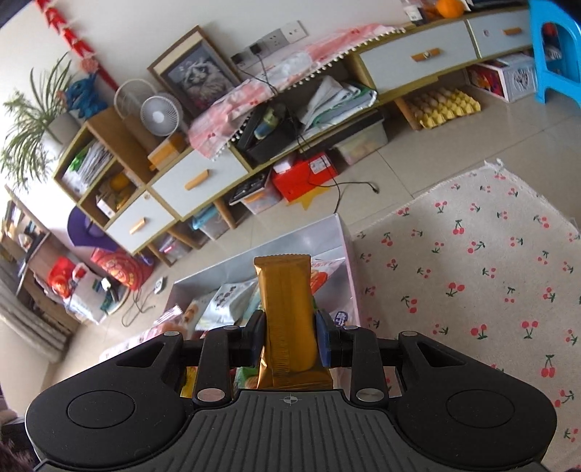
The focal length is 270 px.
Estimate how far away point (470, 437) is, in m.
0.036
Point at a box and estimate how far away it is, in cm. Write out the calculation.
Location: (307, 174)
Edge pixels: (278, 190), (329, 161)
Span in pixels = √((329 - 278)² + (190 - 161)²) = 59 px
Actual span ≈ 21.8 cm
Distance from the camera = focal length · actual span / span in pixels = 270 · 21.8 / 59 = 99.8 cm
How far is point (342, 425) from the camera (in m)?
0.047
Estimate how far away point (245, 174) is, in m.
0.960
